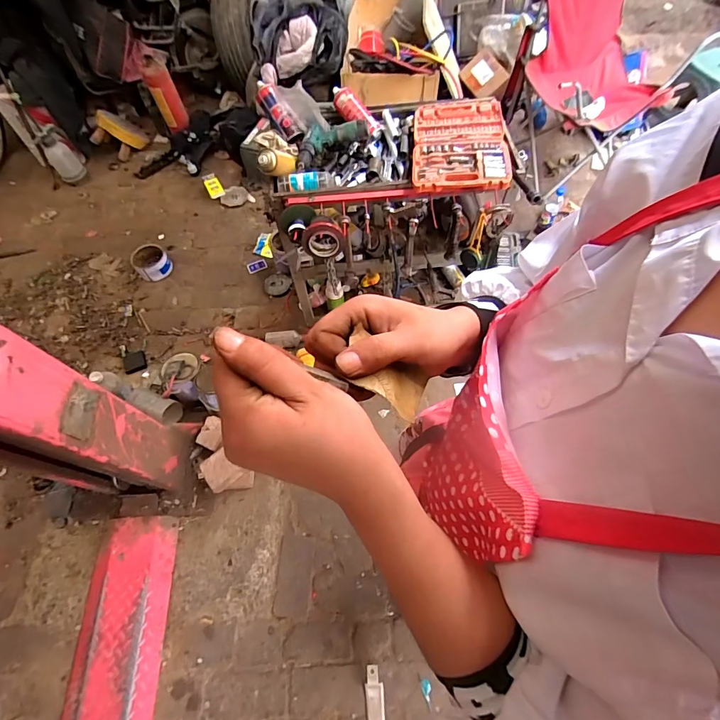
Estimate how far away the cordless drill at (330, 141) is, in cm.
114.8
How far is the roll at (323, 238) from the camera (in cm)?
109.9
